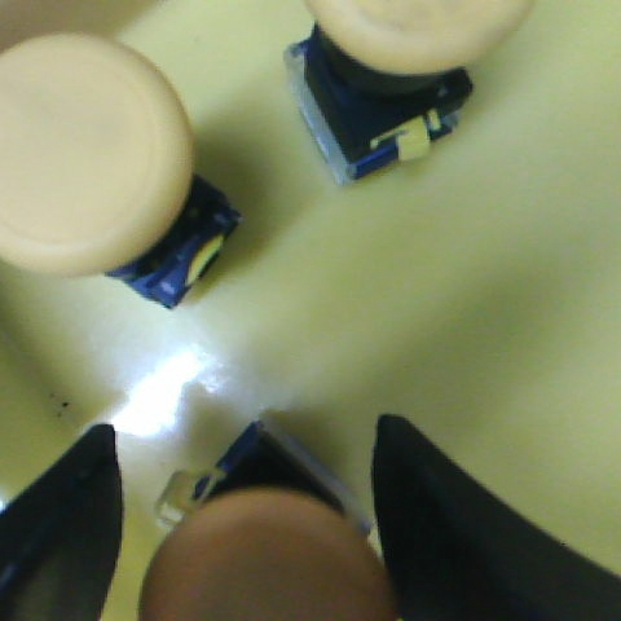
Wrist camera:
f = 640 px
Question: You're looking through the wrist camera. How would you move to aim straight at the yellow button at 71,142?
Answer: In its own frame, the gripper should go toward the yellow button at 71,142 by 30 mm to the left and 58 mm up.

Question: How far away does the yellow button at 71,142 sit from the point where this was shot?
Answer: The yellow button at 71,142 appears at a camera distance of 99 mm.

